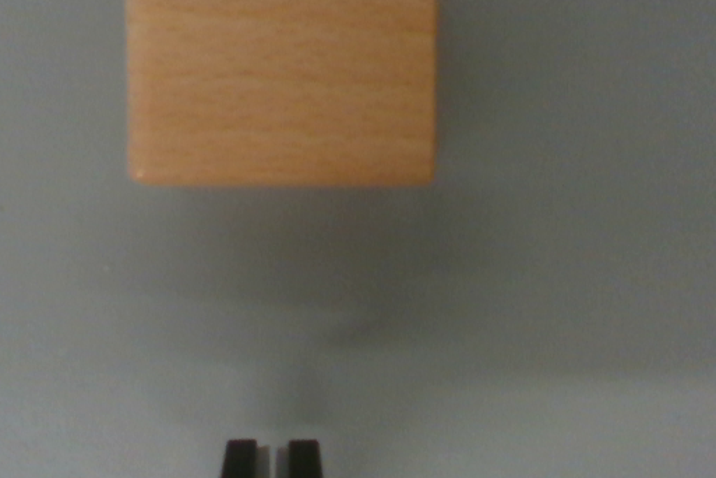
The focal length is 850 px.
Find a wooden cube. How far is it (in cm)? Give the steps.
Location: (281, 28)
Edges: (127, 30), (437, 30)
Apparent span = 437 - 127 = 310 px
Physical span ≈ 4.4 cm
Depth = focal length × physical span / apparent span = 850 × 4.4 / 310 = 12.1 cm
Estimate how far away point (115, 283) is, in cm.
16.5
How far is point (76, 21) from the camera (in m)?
0.16
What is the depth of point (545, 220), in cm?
16.4
